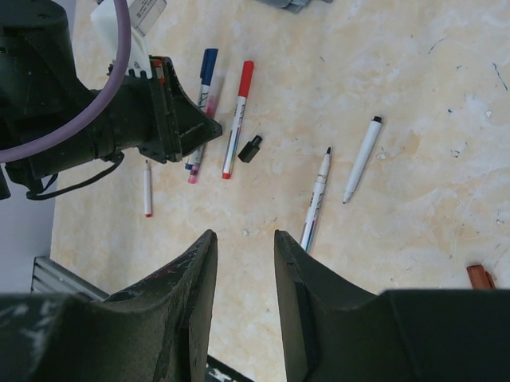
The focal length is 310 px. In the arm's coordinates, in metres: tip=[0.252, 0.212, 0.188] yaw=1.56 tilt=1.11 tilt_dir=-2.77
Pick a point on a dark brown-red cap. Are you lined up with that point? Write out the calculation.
Dark brown-red cap: pixel (480, 276)
Where the gripper would land if lowered straight down: (359, 232)
Offset right in the image ~ 0.090 m
Offset up in the image ~ -0.031 m
Image right, in the arm's axes = (cos(yaw), sin(yaw)) = (cos(1.56), sin(1.56)) = (0.011, 1.000)
Image up, in the arm's axes = (-sin(yaw), cos(yaw)) = (-1.000, 0.011)
Move = offset right * image right + offset up * image up = 0.090 * (0.011, 1.000) + (-0.031) * (-1.000, 0.011) = (0.032, 0.090) m
New position = tip + move = (0.252, 0.212) + (0.032, 0.090) = (0.284, 0.302) m
Length of the move = sqrt(0.032**2 + 0.090**2) = 0.096 m
Lined up (within 0.02 m)? 0.096 >= 0.02, so no
